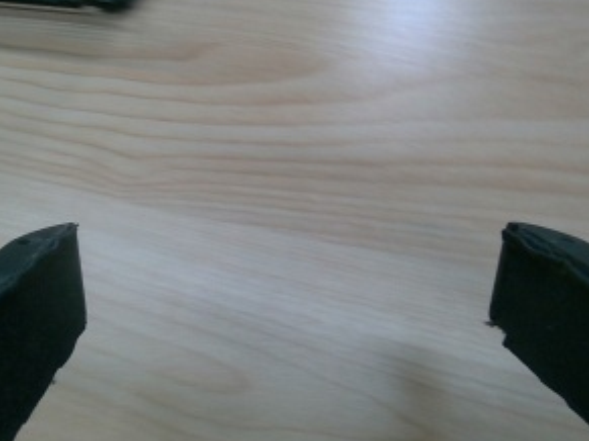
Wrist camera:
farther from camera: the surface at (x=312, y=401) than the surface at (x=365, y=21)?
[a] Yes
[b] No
b
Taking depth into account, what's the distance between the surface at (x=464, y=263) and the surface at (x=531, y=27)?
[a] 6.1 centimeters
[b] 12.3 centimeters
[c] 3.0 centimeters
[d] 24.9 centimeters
b
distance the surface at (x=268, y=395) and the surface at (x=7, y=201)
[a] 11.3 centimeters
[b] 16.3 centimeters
a
